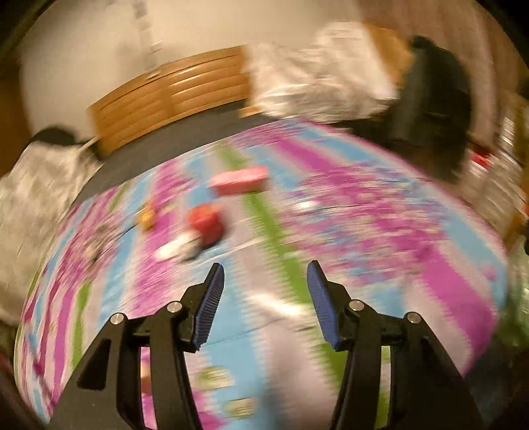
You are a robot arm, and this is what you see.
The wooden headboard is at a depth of 53.0 inches.
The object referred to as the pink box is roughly 5.7 inches long.
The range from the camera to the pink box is 18.5 inches.
